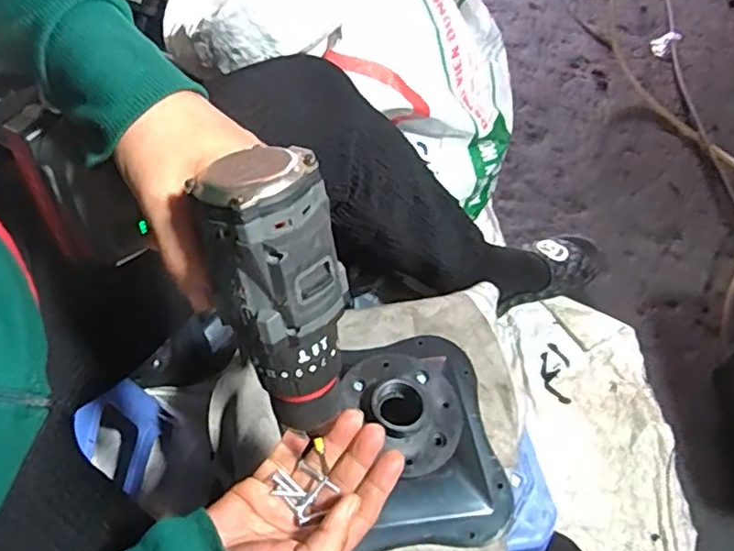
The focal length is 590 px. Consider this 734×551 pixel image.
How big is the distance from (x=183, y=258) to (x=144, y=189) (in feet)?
0.120

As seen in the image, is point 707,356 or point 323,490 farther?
point 707,356

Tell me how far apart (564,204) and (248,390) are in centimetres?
67.1

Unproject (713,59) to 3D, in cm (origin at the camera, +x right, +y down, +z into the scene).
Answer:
(64.2, -40.7, 122.9)

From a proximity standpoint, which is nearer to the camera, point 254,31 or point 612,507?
point 254,31

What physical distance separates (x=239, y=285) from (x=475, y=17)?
25.04 inches

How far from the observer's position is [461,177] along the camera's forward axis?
2.705 feet

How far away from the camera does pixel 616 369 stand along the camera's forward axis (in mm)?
851

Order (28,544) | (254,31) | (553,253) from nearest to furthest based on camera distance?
1. (28,544)
2. (254,31)
3. (553,253)

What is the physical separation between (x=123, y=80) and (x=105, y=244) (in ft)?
0.400

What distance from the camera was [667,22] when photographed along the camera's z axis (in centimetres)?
126.2

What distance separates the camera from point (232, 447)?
1.806ft

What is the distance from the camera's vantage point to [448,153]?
0.816 meters

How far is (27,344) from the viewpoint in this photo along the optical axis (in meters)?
0.348

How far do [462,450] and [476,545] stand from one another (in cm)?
7.3

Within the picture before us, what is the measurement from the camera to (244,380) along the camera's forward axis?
1.783 ft

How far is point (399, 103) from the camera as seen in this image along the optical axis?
67.6cm

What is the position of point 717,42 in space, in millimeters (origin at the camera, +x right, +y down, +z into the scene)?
(659, -445, 1251)

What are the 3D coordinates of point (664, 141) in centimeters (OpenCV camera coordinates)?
(49.6, -22.6, 109.3)

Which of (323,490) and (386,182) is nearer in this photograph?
(323,490)

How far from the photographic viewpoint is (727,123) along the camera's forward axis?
1147 mm

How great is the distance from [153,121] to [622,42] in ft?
3.923

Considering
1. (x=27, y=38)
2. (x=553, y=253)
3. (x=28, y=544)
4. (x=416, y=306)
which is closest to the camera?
(x=27, y=38)
